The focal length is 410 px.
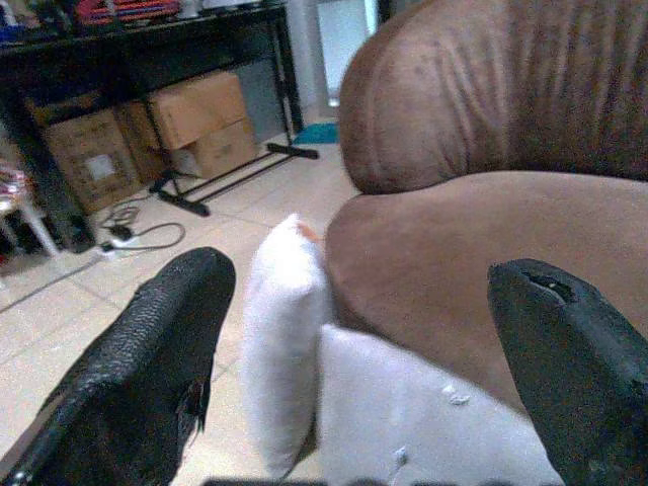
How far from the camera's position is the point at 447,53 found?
730 mm

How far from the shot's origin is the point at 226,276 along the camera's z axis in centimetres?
9.8

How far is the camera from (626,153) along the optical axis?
27.05 inches

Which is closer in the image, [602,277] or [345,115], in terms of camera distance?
[602,277]

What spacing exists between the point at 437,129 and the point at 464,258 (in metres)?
0.321

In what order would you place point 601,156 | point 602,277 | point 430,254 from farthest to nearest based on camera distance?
1. point 601,156
2. point 430,254
3. point 602,277

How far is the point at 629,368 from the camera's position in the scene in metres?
0.061

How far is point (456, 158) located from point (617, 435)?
774mm

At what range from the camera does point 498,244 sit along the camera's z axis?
530mm

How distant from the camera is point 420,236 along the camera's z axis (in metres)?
0.585

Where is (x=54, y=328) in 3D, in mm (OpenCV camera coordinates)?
(-779, 244, 1171)

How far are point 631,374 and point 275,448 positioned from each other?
722 mm

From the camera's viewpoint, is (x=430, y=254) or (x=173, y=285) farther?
(x=430, y=254)

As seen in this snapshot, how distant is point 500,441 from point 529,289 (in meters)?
0.323

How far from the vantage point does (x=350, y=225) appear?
2.262ft

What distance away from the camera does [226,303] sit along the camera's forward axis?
0.099m

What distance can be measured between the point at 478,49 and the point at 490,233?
38.5cm

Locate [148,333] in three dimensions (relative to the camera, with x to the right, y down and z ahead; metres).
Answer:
(-0.028, 0.014, 0.065)

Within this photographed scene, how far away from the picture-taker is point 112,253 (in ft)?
4.831

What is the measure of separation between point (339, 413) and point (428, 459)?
0.109 m

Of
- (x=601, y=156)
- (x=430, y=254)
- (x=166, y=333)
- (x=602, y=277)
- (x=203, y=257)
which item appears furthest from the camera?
(x=601, y=156)

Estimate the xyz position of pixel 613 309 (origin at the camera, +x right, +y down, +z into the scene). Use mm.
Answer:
(49, 11, 70)

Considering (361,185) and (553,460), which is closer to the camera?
(553,460)
